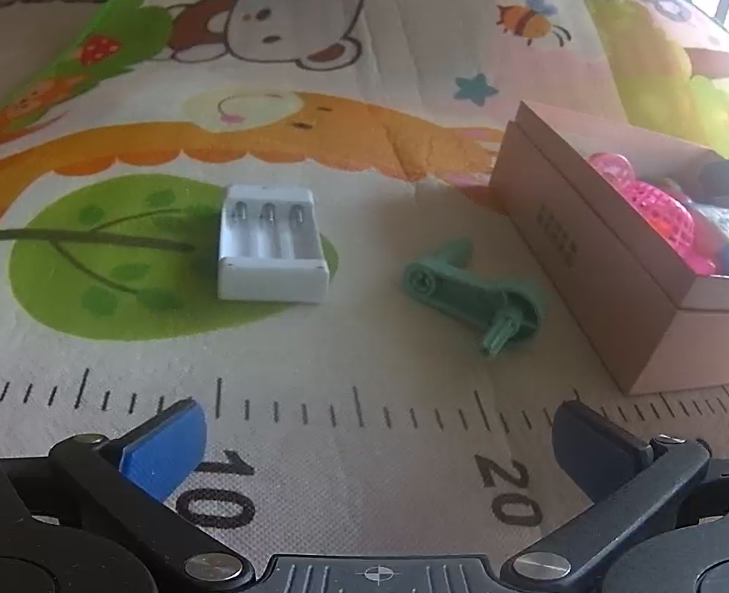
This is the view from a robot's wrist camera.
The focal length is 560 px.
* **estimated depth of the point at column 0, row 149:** 38.0 centimeters
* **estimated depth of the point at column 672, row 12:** 53.0 centimeters
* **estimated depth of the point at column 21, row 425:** 16.1 centimeters
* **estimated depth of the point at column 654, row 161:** 38.1 centimeters
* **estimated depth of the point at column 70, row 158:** 31.5 centimeters
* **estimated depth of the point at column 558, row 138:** 29.7 centimeters
